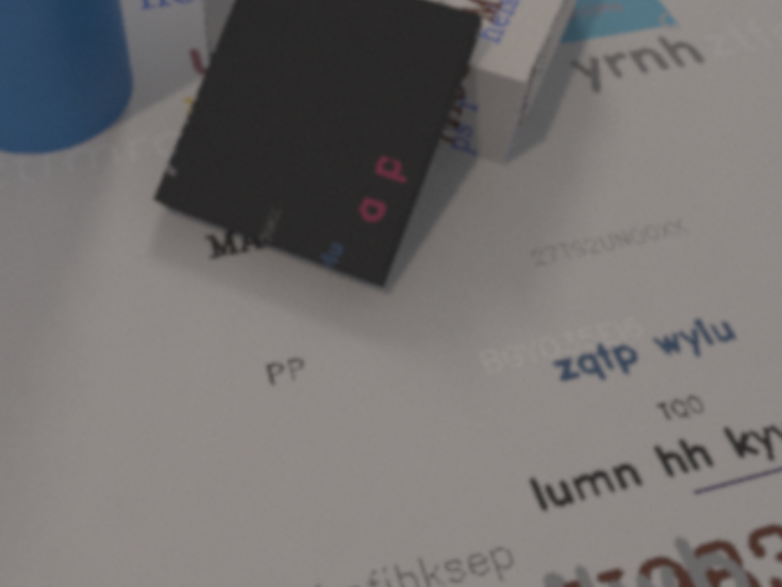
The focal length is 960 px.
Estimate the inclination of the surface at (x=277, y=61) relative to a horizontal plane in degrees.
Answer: 31 degrees.
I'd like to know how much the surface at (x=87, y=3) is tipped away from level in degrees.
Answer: 90 degrees.
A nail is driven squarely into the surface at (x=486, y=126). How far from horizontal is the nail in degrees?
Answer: 0 degrees.
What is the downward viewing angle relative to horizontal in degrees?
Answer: 55 degrees.
